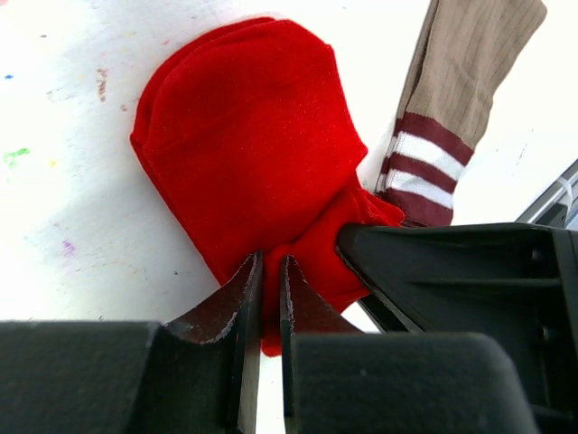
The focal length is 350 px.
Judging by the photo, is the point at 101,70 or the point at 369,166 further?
the point at 369,166

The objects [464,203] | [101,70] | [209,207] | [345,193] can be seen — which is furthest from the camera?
[464,203]

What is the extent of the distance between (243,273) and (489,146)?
0.711ft

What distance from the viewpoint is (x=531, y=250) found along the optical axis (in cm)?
13.0

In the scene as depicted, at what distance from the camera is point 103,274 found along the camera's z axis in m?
0.120

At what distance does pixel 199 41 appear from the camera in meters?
0.112

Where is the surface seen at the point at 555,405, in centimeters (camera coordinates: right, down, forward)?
(7.7, 5.3, 10.1)

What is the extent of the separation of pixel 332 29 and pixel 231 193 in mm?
78

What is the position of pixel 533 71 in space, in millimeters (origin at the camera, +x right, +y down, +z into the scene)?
(177, -106, 252)

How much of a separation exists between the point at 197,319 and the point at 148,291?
0.061 metres

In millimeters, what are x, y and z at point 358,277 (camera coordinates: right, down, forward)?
(29, 24, 146)

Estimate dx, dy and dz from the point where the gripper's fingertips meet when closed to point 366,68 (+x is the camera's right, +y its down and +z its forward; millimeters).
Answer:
(41, -86, 9)

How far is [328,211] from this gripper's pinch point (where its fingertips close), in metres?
0.032

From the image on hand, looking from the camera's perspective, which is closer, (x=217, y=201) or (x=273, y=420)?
(x=217, y=201)

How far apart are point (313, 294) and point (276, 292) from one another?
3.7 cm

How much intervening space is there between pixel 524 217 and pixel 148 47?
357 millimetres

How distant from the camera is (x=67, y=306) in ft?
0.382

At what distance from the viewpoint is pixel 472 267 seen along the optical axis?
13.2cm

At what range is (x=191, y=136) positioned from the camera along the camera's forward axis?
11.6cm

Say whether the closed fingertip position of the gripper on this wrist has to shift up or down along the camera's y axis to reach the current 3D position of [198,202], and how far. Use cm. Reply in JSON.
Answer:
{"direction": "up", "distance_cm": 2.4}

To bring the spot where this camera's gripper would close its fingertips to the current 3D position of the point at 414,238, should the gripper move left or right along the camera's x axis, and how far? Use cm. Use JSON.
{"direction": "right", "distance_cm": 5.8}

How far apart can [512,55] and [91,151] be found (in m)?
0.229

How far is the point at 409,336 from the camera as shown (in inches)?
1.30

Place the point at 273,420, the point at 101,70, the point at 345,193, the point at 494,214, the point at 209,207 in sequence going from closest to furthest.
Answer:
the point at 101,70 → the point at 209,207 → the point at 345,193 → the point at 273,420 → the point at 494,214

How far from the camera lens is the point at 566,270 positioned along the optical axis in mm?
111

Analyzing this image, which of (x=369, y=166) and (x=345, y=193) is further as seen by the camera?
(x=369, y=166)

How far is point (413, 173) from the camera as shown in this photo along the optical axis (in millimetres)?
188
